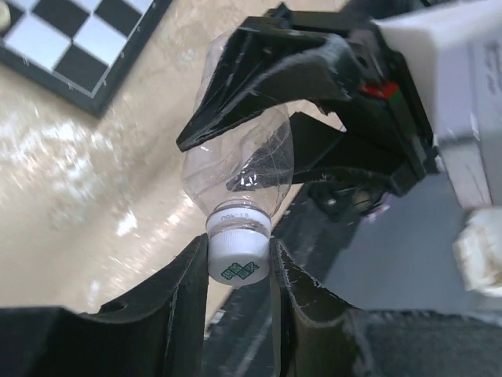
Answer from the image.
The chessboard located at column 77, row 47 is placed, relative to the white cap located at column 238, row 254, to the left in this shot.
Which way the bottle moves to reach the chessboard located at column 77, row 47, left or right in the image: left.
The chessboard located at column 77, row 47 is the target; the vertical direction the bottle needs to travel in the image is up.
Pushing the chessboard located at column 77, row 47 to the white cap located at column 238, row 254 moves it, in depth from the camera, closer
